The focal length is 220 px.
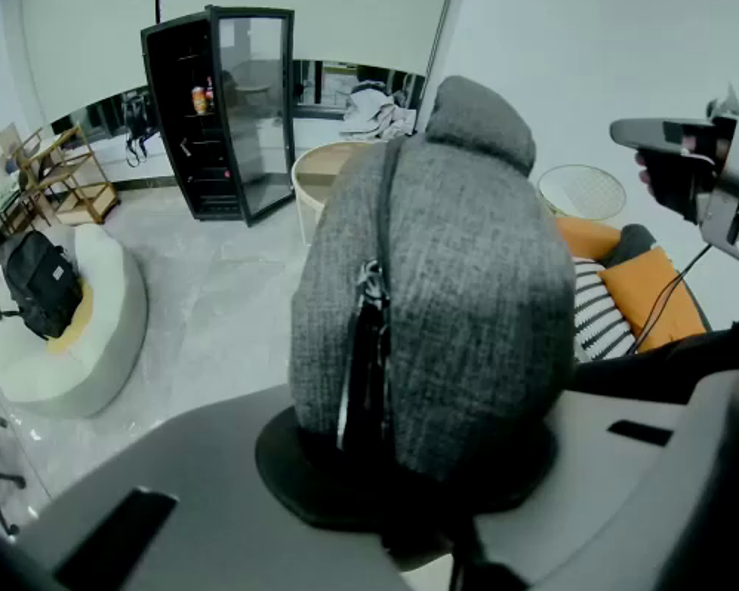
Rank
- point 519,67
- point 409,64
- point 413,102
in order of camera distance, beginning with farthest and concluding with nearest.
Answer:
point 413,102, point 409,64, point 519,67

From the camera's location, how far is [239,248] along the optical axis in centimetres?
107.3

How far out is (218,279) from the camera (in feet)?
3.21

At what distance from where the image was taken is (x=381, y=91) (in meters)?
1.23

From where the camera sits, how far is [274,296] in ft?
3.20

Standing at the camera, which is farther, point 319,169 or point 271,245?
point 271,245

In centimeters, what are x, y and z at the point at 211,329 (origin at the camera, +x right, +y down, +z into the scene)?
(-66.1, 15.6, 86.0)

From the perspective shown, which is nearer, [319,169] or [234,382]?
[234,382]

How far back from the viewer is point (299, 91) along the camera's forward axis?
1171 mm

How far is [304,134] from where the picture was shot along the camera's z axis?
1095 millimetres

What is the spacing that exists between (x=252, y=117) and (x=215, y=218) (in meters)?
0.61

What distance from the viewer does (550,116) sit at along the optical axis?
2.611 feet

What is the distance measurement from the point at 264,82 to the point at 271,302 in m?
0.97

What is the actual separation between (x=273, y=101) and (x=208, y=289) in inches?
35.94

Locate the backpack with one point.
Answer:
(439, 301)

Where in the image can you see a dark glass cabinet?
(224, 108)

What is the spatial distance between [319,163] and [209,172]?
61.7cm

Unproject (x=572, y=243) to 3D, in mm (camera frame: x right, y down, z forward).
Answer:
(905, -207, 742)

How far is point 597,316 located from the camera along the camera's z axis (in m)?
0.62
